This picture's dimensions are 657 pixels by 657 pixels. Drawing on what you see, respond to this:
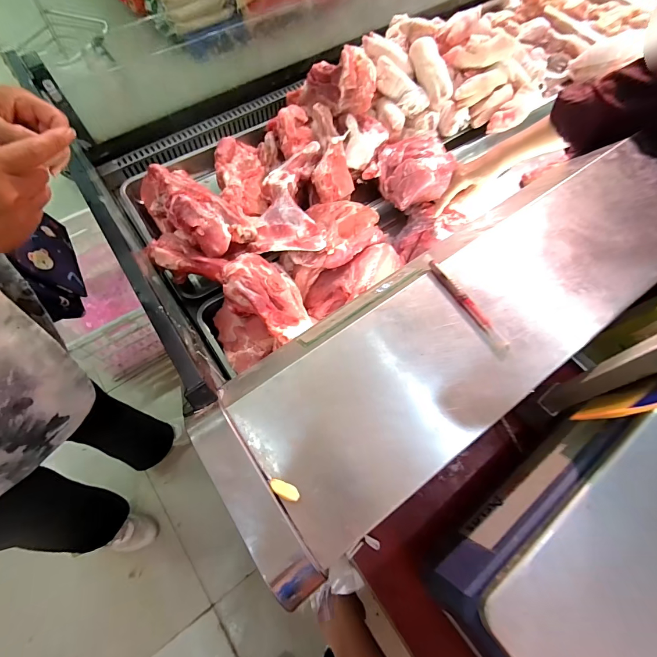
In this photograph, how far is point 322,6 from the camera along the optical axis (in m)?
1.012

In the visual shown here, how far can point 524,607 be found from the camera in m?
0.299

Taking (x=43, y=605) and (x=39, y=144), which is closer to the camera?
(x=39, y=144)

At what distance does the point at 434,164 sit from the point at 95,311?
1272 mm

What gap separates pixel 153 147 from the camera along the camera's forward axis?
918mm

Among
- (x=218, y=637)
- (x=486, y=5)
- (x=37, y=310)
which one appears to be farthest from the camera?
(x=486, y=5)

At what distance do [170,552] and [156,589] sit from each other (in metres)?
0.103

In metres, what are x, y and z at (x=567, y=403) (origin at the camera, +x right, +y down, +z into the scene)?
(0.301, 0.094, 0.443)

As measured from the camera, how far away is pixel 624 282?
1.435 ft

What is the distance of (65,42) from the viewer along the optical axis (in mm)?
1450

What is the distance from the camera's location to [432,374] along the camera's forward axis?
388 millimetres

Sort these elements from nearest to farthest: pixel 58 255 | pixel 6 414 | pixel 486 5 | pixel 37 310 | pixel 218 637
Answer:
1. pixel 6 414
2. pixel 37 310
3. pixel 58 255
4. pixel 218 637
5. pixel 486 5

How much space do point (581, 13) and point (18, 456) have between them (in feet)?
6.682

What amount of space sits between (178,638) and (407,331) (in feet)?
4.128

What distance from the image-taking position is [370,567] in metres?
0.461

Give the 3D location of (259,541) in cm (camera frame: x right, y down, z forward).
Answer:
(-5.9, 18.2, 30.1)

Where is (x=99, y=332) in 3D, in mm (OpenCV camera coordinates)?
(-742, 14, 1140)

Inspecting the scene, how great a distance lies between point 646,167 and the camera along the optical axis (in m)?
0.528

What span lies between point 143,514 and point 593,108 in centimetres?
152.7

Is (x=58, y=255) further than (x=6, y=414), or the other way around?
(x=58, y=255)

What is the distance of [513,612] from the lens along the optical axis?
0.296 m

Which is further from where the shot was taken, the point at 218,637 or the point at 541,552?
the point at 218,637

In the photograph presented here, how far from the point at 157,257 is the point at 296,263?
0.260 metres
